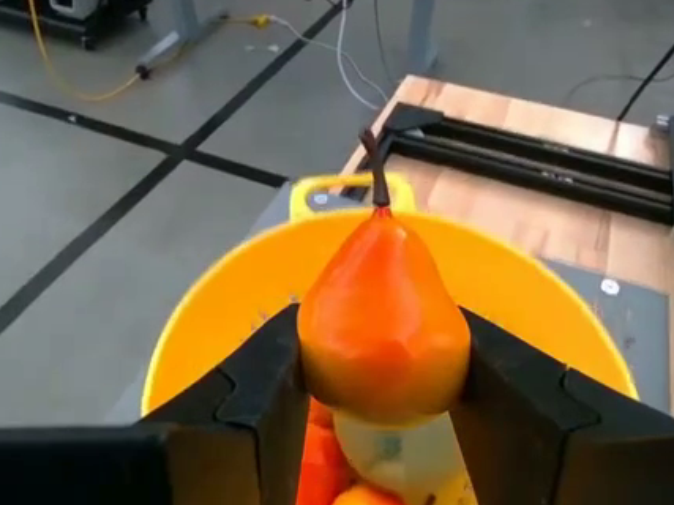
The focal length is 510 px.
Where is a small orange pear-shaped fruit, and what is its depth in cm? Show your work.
Pixel: (384, 333)
Edge pixels: (299, 324), (432, 258)
Size in the image = √((432 - 299)² + (324 - 258)²) = 148 px
Real size ≈ 2.4 cm
Distance = focal length × real size / size in the image = 510 × 2.4 / 148 = 8.3 cm
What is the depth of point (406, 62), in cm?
245.1
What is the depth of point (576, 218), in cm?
52.8
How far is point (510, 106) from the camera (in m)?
0.671
